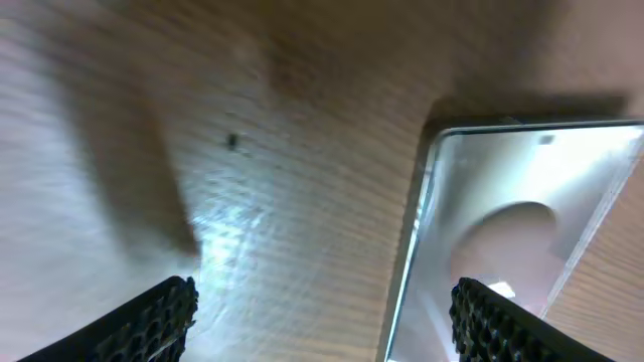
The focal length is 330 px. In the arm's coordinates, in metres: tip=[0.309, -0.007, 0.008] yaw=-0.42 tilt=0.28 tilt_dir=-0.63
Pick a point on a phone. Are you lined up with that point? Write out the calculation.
Phone: at (513, 231)
Spot straight below the gripper: (306, 250)
Gap right in the image ~ 0.076 m
Gap up in the image ~ 0.001 m
Image right, in the arm's axes = (cos(yaw), sin(yaw)) = (cos(-0.42), sin(-0.42)) = (0.913, -0.408)
Image up, in the arm's axes = (-sin(yaw), cos(yaw)) = (0.408, 0.913)
Move = gap right * image right + gap up * image up = 0.076 * (0.913, -0.408) + 0.001 * (0.408, 0.913) = (0.070, -0.030) m
New position = tip + move = (0.309, -0.007) + (0.070, -0.030) = (0.379, -0.037) m
Length of the move = sqrt(0.070**2 + (-0.030)**2) = 0.076 m
Lined up (within 0.02 m)? 0.076 >= 0.02, so no
